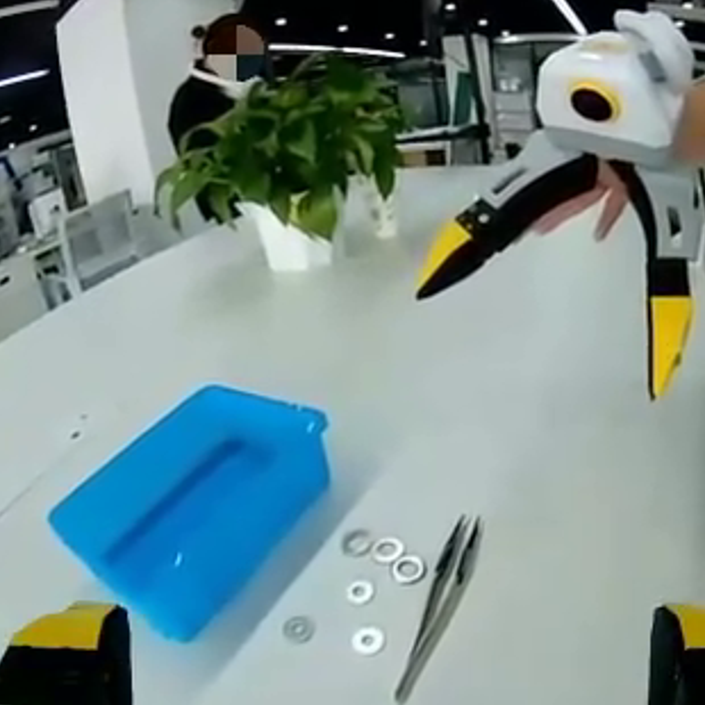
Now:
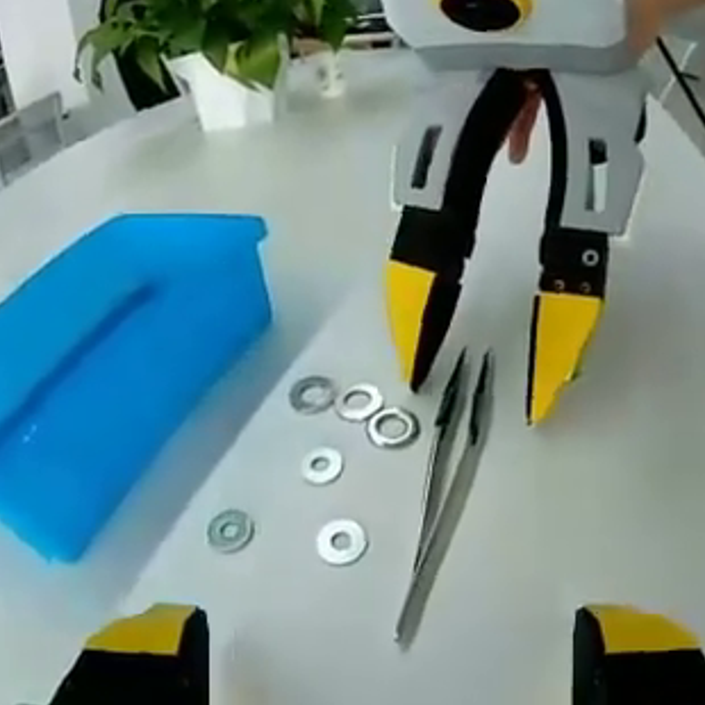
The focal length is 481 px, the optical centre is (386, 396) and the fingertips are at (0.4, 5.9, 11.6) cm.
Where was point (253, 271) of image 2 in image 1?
[317, 450]
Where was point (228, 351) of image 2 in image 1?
[298, 505]
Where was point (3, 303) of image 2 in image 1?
[127, 450]
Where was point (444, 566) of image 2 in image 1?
[431, 658]
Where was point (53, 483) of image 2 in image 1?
[173, 581]
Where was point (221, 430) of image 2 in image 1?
[293, 564]
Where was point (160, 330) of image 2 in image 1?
[248, 484]
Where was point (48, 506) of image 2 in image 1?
[170, 597]
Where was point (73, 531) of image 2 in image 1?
[189, 618]
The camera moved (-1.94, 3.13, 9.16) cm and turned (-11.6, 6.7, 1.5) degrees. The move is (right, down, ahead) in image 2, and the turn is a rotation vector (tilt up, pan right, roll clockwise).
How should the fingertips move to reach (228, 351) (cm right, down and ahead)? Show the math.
In image 1: (298, 505)
Lens distortion: too large to triangulate
Estimated depth ≈ 20.6 cm
Right of the camera ≈ -7.1 cm
Down from the camera ≈ -2.0 cm
Offset = (right, down, depth) - fingertips = (-7.1, -2.0, 20.6) - (0.4, 5.9, 11.6) = (-7.5, -7.9, 9.0) cm
Between the fingers? no
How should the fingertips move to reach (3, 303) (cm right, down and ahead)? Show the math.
In image 1: (127, 450)
Lens distortion: too large to triangulate
Estimated depth ≈ 18.3 cm
Right of the camera ≈ -19.4 cm
Down from the camera ≈ -4.7 cm
Offset = (right, down, depth) - fingertips = (-19.4, -4.7, 18.3) - (0.4, 5.9, 11.6) = (-19.8, -10.6, 6.7) cm
Between the fingers? no
